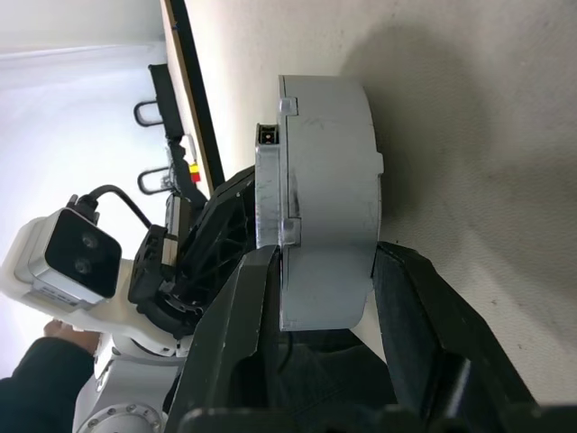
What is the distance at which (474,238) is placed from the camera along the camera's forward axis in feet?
0.311

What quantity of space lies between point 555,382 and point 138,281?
15.8 centimetres

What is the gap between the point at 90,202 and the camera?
7.31 inches

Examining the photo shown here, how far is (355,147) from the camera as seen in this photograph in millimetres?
93

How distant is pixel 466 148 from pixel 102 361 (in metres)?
0.261

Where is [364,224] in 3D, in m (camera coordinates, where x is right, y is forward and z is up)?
(0.020, 0.091, -0.002)

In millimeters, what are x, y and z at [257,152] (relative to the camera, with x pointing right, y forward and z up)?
(-8, 103, 19)

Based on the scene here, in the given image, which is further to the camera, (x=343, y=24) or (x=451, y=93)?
(x=343, y=24)

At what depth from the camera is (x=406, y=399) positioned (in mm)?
76

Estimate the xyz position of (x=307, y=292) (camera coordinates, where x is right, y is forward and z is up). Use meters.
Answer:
(0.007, 0.104, -0.022)

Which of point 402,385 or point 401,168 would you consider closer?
point 402,385

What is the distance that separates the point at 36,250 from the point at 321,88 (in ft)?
0.433

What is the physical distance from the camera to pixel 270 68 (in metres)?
0.227

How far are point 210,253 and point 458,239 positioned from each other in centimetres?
10.0

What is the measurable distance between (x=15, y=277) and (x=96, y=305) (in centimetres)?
3.6

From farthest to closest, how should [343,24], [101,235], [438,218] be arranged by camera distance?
[101,235] → [343,24] → [438,218]

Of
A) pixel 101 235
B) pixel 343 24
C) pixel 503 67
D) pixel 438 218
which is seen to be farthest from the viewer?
pixel 101 235

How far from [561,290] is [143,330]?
175 millimetres

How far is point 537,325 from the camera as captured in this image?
0.274 feet

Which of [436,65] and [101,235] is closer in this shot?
[436,65]

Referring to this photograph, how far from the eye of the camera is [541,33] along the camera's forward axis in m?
0.067

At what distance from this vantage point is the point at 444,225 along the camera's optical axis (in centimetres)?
10.5

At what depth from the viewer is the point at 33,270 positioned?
0.145 m
